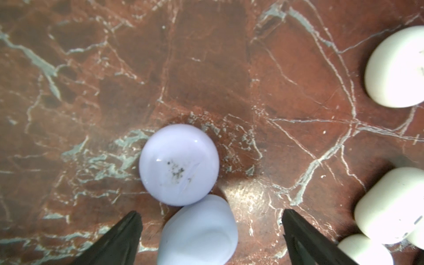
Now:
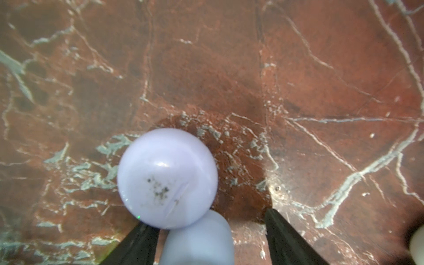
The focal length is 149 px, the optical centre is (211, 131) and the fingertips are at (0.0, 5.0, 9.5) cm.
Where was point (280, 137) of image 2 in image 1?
[263, 133]
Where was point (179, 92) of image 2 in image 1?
[189, 97]
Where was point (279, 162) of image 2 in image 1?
[263, 152]
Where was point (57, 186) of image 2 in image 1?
[71, 177]
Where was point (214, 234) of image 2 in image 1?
[219, 209]
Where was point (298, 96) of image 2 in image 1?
[275, 103]
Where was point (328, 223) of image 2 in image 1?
[299, 201]
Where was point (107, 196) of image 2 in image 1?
[119, 185]
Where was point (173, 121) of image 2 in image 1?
[182, 119]
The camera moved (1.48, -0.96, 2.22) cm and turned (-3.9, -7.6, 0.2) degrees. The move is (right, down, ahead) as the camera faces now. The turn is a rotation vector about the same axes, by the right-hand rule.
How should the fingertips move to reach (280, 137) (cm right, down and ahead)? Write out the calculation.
Same point in image 1: (263, 133)
Lens distortion: small
Without the rotation = (263, 133) rotated by (3.9, 7.6, -0.2) degrees = (286, 122)
Disparity in y = 122 - 137 = -15 px
Pixels from centre = 122 - 131 = -9 px
Depth = (focal length × move down - pixels from centre × move ahead) / disparity = (149 × (-0.96) - (-9) × 2.22) / (-15) = (-143.04 - (-19.98)) / (-15) = -123.06 / (-15) = 8.2 cm
Right of the camera = (x - centre x) × depth / focal length = (280 - 211) × 8.2 / 149 = 3.8 cm
Down from the camera = (y - centre y) × depth / focal length = (137 - 131) × 8.2 / 149 = 0.3 cm
Offset = (right, down, depth) - fingertips = (3.8, 0.3, 8.2) - (0.0, 5.0, 9.5) = (3.8, -4.7, -1.3) cm
Between the fingers? no
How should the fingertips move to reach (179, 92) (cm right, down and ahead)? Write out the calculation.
Same point in image 1: (189, 97)
Lens distortion: small
Without the rotation = (189, 97) rotated by (3.9, 7.6, -0.2) degrees = (209, 87)
Disparity in x = 209 - 179 = 30 px
Pixels from centre = 209 - 211 = -2 px
Depth = (focal length × move right - pixels from centre × move ahead) / disparity = (149 × 1.48 - (-2) × 2.22) / 30 = (220.52 - (-4.44)) / 30 = 224.96 / 30 = 7.5 cm
Right of the camera = (x - centre x) × depth / focal length = (179 - 211) × 7.5 / 149 = -1.6 cm
Down from the camera = (y - centre y) × depth / focal length = (92 - 131) × 7.5 / 149 = -2.0 cm
Offset = (right, down, depth) - fingertips = (-1.6, -2.0, 7.5) - (0.0, 5.0, 9.5) = (-1.6, -7.0, -2.0) cm
Between the fingers? no
